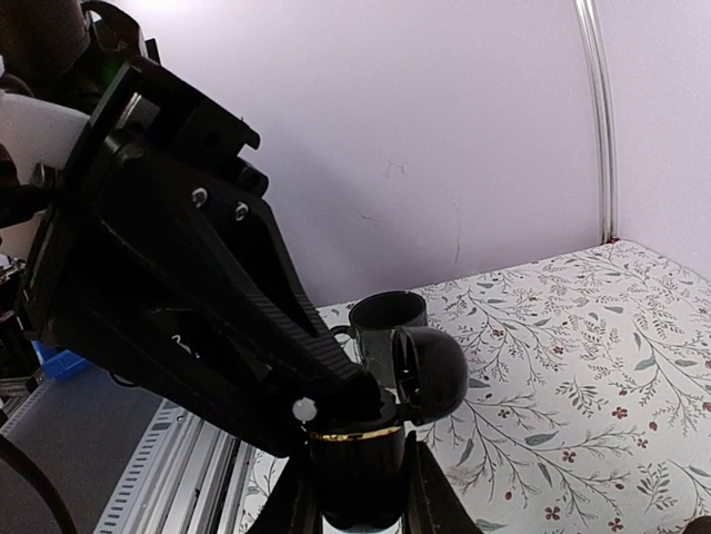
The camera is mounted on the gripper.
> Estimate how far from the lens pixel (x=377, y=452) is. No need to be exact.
about 0.07 meters
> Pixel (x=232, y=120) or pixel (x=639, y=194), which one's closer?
pixel (x=232, y=120)
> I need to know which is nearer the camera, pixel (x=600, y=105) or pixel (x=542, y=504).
pixel (x=542, y=504)
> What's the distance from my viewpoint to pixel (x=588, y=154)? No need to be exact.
about 0.66 meters
